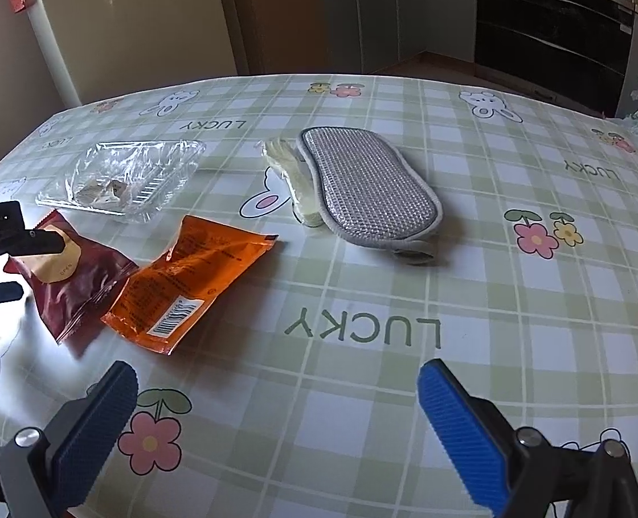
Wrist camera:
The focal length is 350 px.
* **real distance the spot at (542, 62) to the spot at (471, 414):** 213.5 centimetres
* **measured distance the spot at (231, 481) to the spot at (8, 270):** 27.7 centimetres
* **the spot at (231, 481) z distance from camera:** 14.7 centimetres
